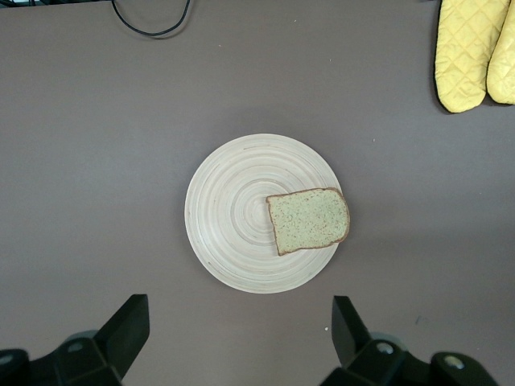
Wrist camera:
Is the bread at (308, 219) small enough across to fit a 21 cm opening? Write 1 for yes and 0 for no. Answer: 1
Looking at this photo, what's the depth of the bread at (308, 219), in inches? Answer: 23.0 in.
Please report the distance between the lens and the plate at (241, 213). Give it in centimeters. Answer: 62.1 cm.
